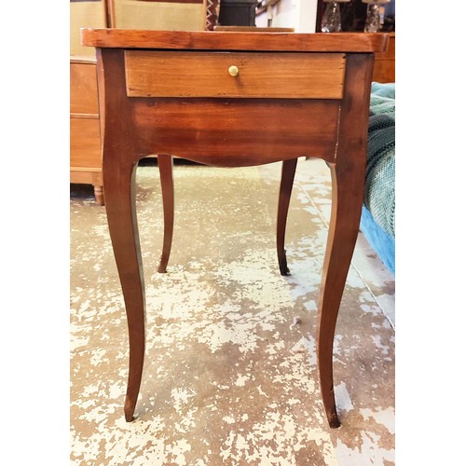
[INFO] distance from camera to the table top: 106cm.
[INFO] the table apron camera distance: 112cm.
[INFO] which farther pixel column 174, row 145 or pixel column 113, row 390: Pixel column 113, row 390.
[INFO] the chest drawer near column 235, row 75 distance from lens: 108cm.
